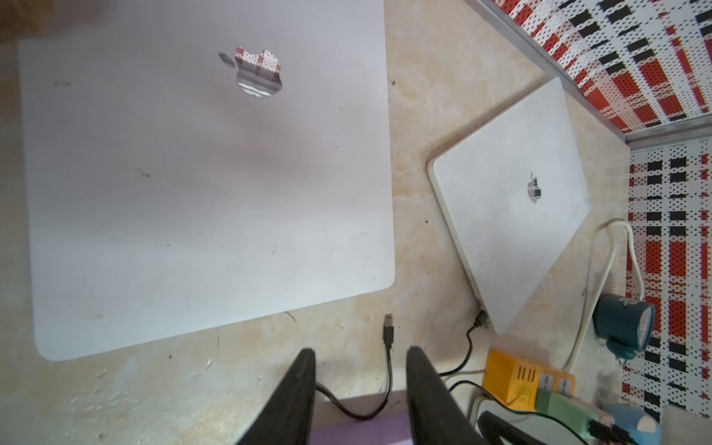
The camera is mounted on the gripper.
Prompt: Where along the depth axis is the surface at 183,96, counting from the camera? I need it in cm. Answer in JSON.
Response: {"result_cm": 14.7}

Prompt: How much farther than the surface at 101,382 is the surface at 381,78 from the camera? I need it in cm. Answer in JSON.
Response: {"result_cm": 7.8}

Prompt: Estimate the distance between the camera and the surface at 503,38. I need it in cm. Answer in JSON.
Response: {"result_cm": 33.0}

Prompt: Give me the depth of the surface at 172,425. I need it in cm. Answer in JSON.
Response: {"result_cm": 15.4}

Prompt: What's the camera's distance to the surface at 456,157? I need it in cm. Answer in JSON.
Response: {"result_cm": 26.1}

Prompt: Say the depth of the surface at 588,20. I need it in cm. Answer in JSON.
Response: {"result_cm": 36.7}

